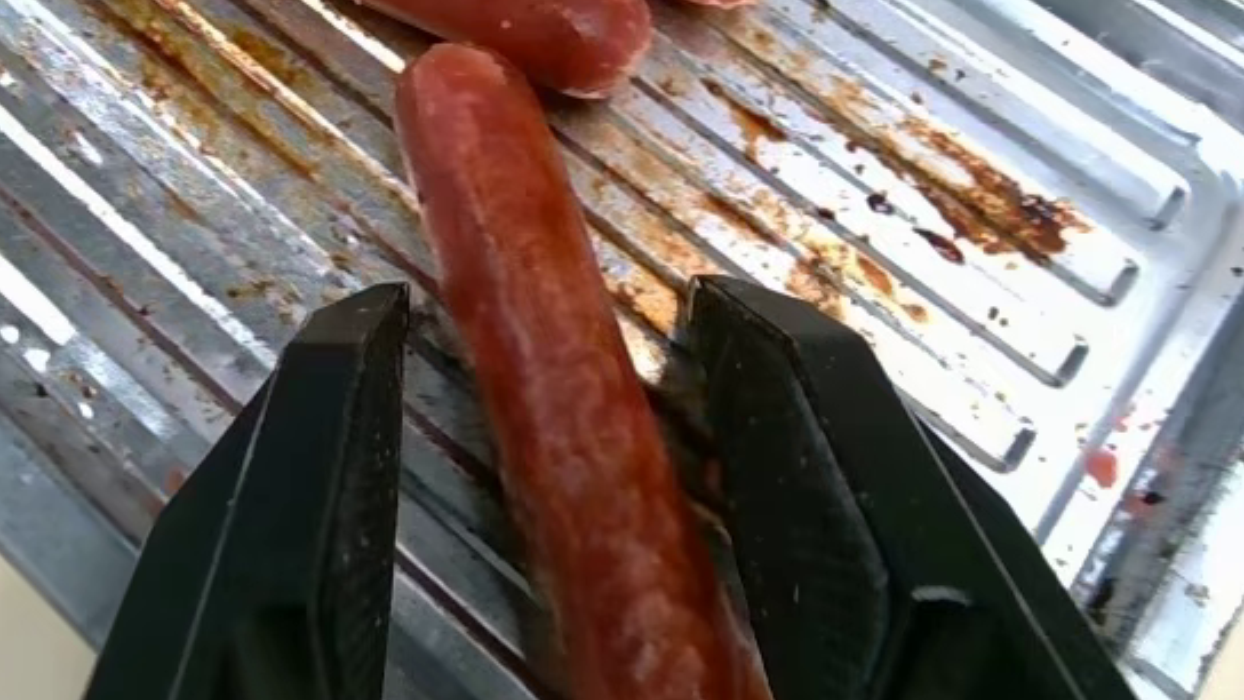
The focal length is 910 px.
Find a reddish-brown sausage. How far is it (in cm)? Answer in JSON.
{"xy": [671, 691], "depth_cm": 8.1}
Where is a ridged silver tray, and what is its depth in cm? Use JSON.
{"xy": [97, 154], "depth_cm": 11.2}
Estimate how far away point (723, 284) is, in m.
0.099
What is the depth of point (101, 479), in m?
0.099
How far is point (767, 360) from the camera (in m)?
0.081
